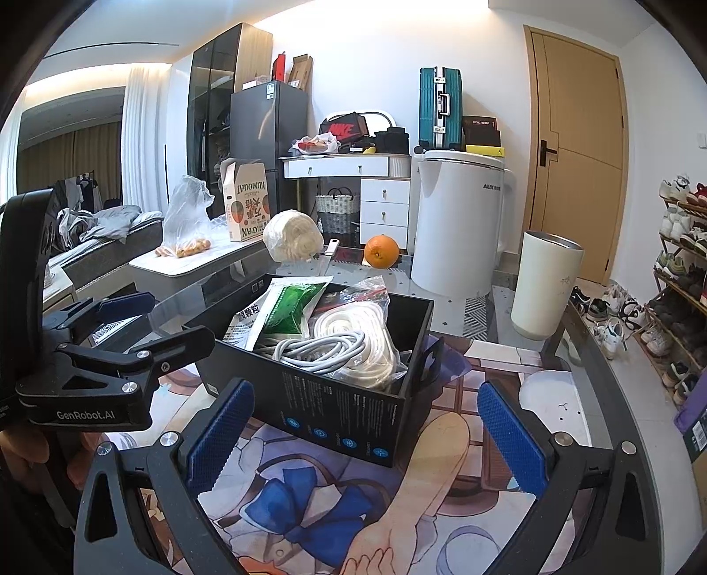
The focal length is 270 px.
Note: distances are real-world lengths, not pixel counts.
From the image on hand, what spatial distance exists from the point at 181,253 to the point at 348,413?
1059 millimetres

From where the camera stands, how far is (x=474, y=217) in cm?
35.4

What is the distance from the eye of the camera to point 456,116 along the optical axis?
4.319 feet

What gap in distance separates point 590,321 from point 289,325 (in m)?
1.62

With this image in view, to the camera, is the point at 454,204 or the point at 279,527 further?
the point at 454,204

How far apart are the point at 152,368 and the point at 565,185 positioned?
2.39m

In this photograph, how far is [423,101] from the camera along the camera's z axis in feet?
4.34

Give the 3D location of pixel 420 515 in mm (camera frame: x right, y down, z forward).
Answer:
(33, 129, 129)

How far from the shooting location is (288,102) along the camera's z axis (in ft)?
5.46

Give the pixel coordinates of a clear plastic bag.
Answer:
(369,292)

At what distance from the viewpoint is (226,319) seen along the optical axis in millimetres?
222

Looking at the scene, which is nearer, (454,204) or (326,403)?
(326,403)

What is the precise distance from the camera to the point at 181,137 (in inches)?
78.00

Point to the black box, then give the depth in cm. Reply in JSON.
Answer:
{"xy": [336, 412], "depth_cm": 14.9}

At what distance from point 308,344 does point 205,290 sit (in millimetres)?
346

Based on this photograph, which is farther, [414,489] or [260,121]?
[260,121]

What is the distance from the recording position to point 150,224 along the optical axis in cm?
128.6

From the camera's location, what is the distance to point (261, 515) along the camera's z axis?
0.401 ft

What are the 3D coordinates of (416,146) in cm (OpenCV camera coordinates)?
(31.7, -103.0, 151.3)
